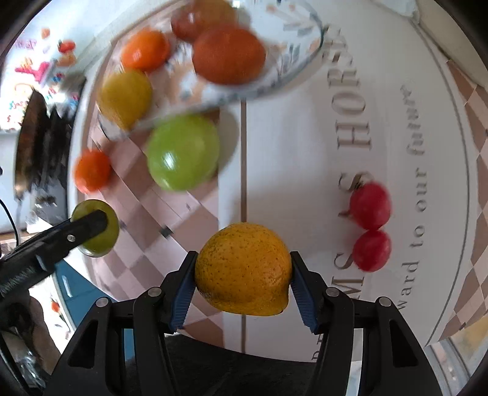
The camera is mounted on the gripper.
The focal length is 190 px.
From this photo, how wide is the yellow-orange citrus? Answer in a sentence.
The yellow-orange citrus is roughly 5.3 centimetres across.
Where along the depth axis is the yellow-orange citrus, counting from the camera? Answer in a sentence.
From where the picture was taken, the yellow-orange citrus is about 8.9 centimetres away.
